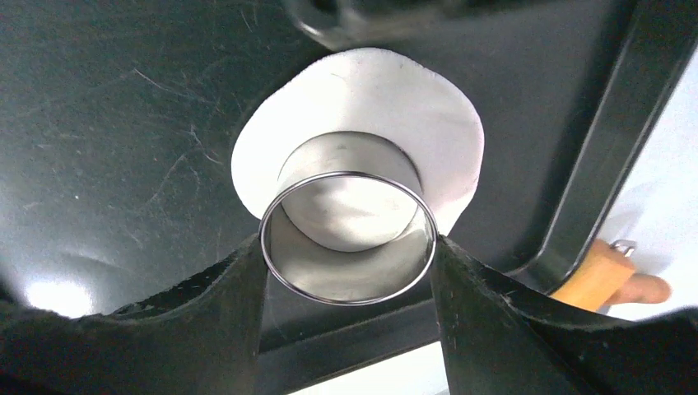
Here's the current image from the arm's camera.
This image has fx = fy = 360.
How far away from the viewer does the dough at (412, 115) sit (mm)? 140 mm.
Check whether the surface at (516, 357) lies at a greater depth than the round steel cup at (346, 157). No.
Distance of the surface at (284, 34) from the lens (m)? 0.13 m.
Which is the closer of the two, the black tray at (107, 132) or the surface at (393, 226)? The black tray at (107, 132).
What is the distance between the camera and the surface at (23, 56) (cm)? 11 cm.
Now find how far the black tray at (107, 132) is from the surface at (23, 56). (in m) 0.03 m.
